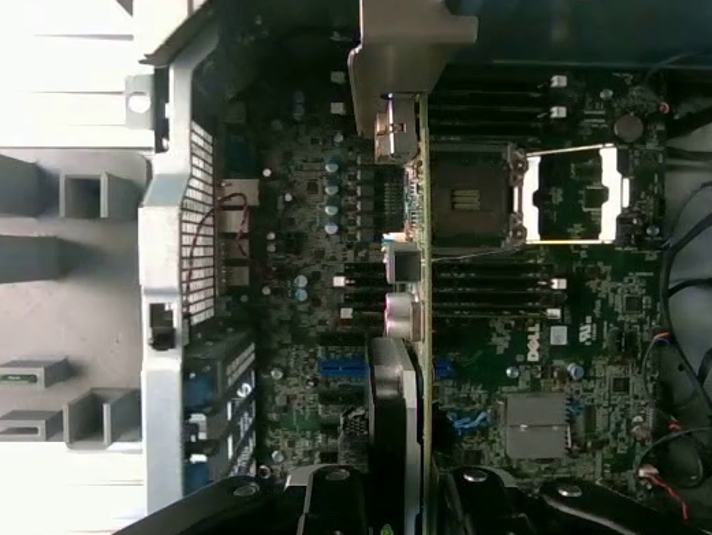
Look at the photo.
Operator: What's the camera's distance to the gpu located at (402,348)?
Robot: Approx. 15.0 centimeters
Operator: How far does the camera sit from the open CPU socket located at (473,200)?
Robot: Approx. 37.0 centimeters
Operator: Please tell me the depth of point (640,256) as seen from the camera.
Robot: Approx. 37.4 centimeters
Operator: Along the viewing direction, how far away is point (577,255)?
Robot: Approx. 37.3 centimeters
